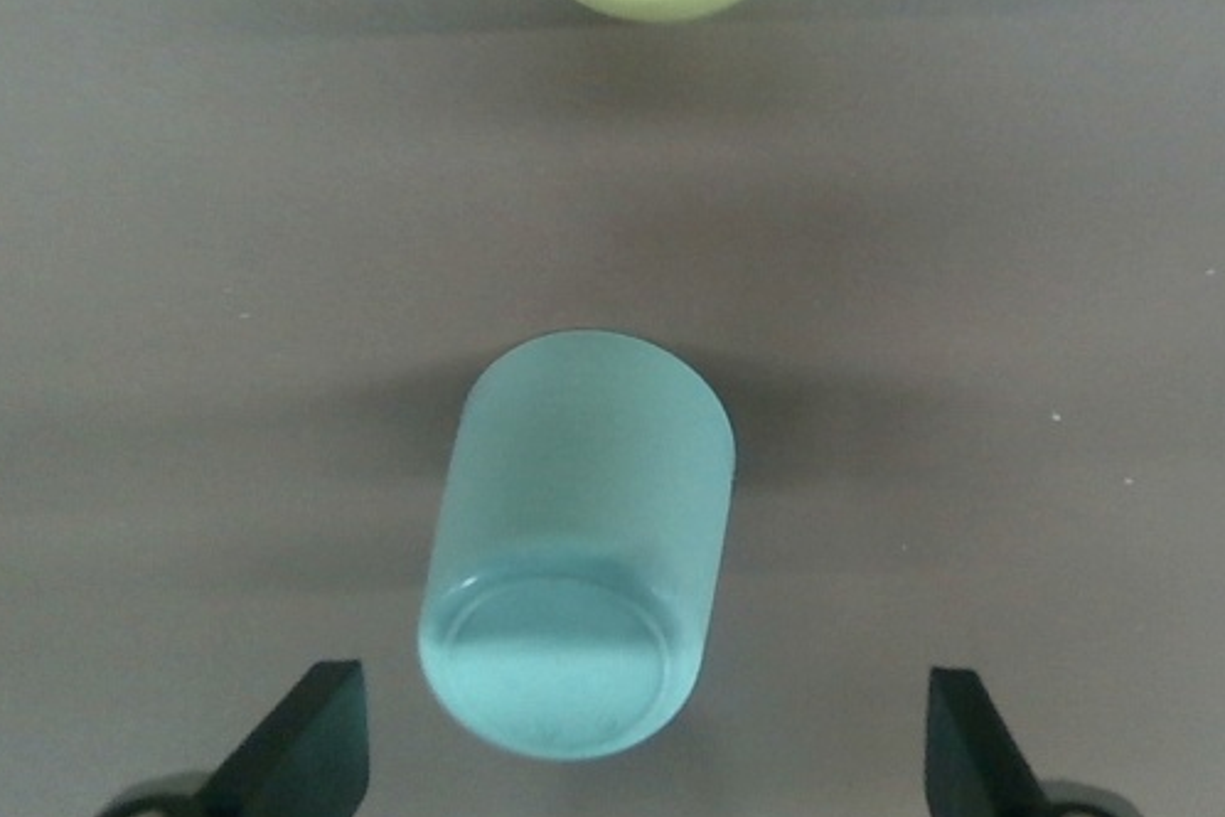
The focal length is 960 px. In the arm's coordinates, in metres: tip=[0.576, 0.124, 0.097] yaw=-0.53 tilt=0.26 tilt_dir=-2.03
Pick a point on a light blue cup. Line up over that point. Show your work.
Light blue cup: pixel (579, 537)
Spot straight below the gripper: (659, 626)
Gap right in the image ≈ -0.015 m
Gap up in the image ≈ 0.016 m
Image right, in the arm's axes = (cos(yaw), sin(yaw)) = (cos(-0.53), sin(-0.53)) = (0.863, -0.506)
Image up, in the arm's axes = (-sin(yaw), cos(yaw)) = (0.506, 0.863)
Move = gap right * image right + gap up * image up = -0.015 * (0.863, -0.506) + 0.016 * (0.506, 0.863) = (-0.005, 0.021) m
New position = tip + move = (0.576, 0.124) + (-0.005, 0.021) = (0.571, 0.145) m
Distance to move = sqrt((-0.005)^2 + 0.021^2) = 0.022 m
Lined up before moving (within 0.02 m)? 0.022 >= 0.02, so no
